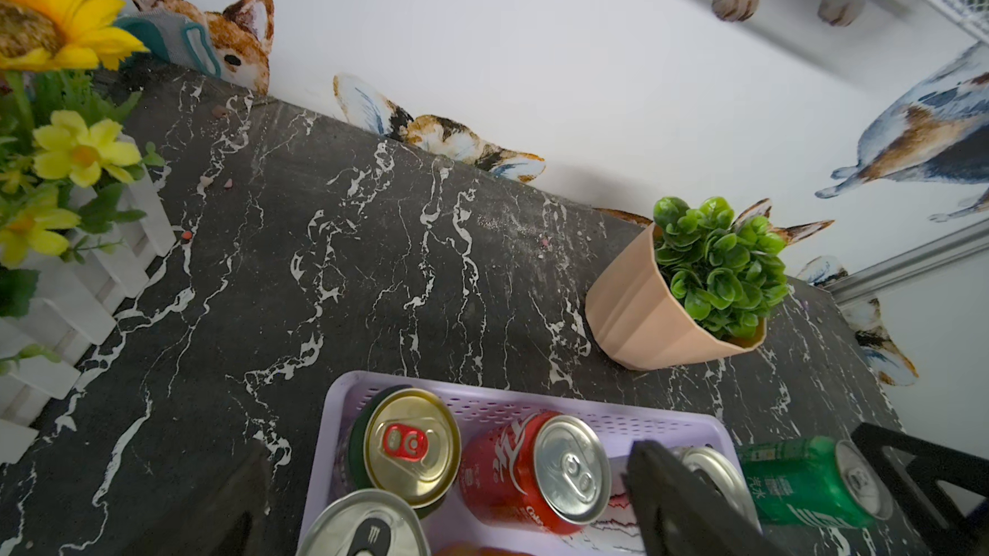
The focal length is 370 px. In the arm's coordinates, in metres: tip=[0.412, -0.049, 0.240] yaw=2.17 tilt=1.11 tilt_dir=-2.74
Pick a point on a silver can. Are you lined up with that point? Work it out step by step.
Silver can: pixel (363, 547)
Going straight down, the gripper lands at: (374, 489)
Error right in the image ~ -0.003 m
Error up in the image ~ -0.020 m
Image right, in the arm's axes = (cos(yaw), sin(yaw)) = (cos(2.17), sin(2.17)) = (-0.564, 0.826)
Image up, in the arm's axes = (-sin(yaw), cos(yaw)) = (-0.826, -0.564)
Move = error right * image right + error up * image up = -0.003 * (-0.564, 0.826) + (-0.020) * (-0.826, -0.564) = (0.018, 0.009) m
Goal = tip + move = (0.412, -0.049) + (0.018, 0.009) = (0.430, -0.040) m
Distance to move = sqrt(0.018**2 + 0.009**2) = 0.02012 m
Lined up (within 0.02 m)? 0.02012 >= 0.02, so no
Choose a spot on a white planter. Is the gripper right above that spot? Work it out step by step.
White planter: pixel (92, 297)
Going straight down, the gripper lands at: (374, 489)
Error right in the image ~ -0.178 m
Error up in the image ~ 0.102 m
Image right, in the arm's axes = (cos(yaw), sin(yaw)) = (cos(2.17), sin(2.17)) = (-0.564, 0.826)
Image up, in the arm's axes = (-sin(yaw), cos(yaw)) = (-0.826, -0.564)
Move = error right * image right + error up * image up = -0.178 * (-0.564, 0.826) + 0.102 * (-0.826, -0.564) = (0.016, -0.205) m
Goal = tip + move = (0.412, -0.049) + (0.016, -0.205) = (0.428, -0.254) m
Distance to move = sqrt(0.016**2 + (-0.205)**2) = 0.206 m
Lined up (within 0.02 m)? 0.206 >= 0.02, so no
